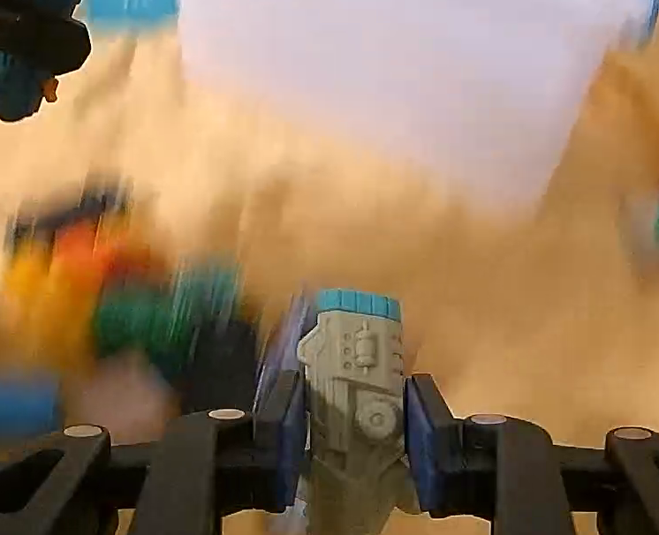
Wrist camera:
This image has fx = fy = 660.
Of the pair the grey toy at [354, 402] and pixel [119, 416], the one farther out is pixel [119, 416].
Looking through the camera, the yellow-covered bench at [450, 260] is about 307 millimeters away.
Taking depth into account, the yellow-covered bench at [450, 260] and the grey toy at [354, 402] are 180 millimeters apart.
Out of pixel [534, 442] and pixel [402, 150], the one further from the camera is pixel [402, 150].
